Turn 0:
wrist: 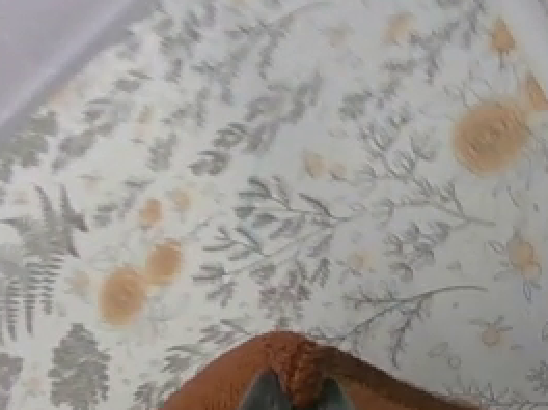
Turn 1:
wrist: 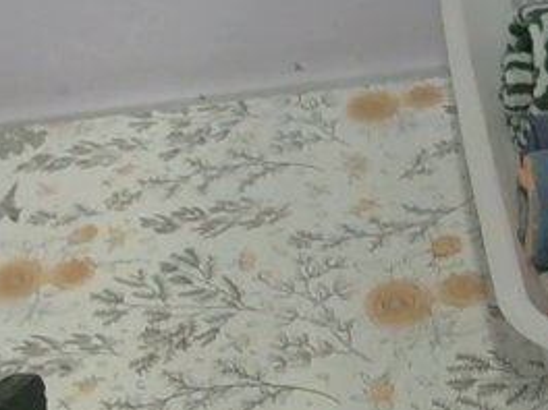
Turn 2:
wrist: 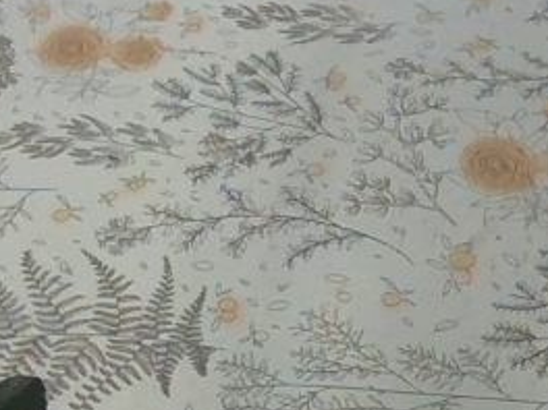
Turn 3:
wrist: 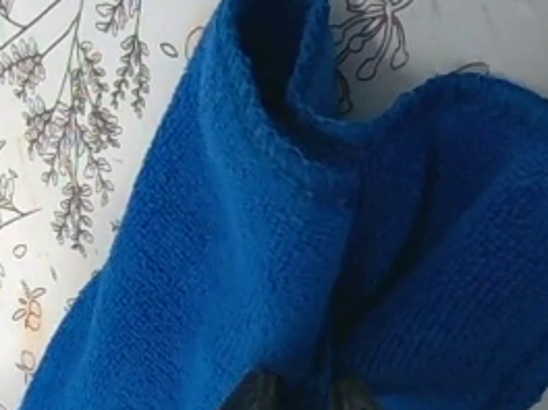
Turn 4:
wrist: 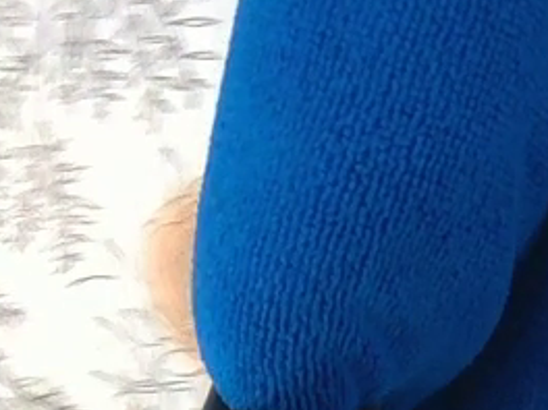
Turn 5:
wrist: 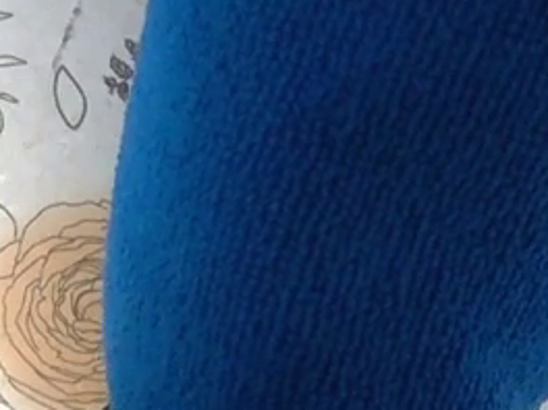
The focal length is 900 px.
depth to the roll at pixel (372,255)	9.0 centimetres
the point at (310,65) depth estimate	8.9 centimetres
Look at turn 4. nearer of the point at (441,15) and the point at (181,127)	the point at (441,15)
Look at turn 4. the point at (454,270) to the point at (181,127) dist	8.4 centimetres
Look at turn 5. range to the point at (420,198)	9.0 centimetres
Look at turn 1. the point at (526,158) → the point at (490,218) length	8.6 centimetres
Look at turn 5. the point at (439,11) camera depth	8.7 centimetres
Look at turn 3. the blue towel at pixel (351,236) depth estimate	13.7 centimetres
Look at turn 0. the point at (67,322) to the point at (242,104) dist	19.3 centimetres
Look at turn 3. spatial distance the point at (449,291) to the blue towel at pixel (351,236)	1.7 centimetres
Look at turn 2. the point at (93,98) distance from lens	52.8 centimetres
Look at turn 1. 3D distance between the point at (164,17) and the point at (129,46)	4.1 centimetres
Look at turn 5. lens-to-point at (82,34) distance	13.8 centimetres
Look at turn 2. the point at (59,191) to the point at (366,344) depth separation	7.0 centimetres
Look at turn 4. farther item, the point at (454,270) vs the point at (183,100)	the point at (183,100)
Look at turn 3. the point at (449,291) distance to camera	13.4 centimetres
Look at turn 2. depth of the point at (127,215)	47.2 centimetres
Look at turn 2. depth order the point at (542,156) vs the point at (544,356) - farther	the point at (542,156)
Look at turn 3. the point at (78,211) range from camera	21.5 centimetres
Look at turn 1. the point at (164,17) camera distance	72.4 centimetres
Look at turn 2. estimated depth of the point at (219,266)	44.9 centimetres
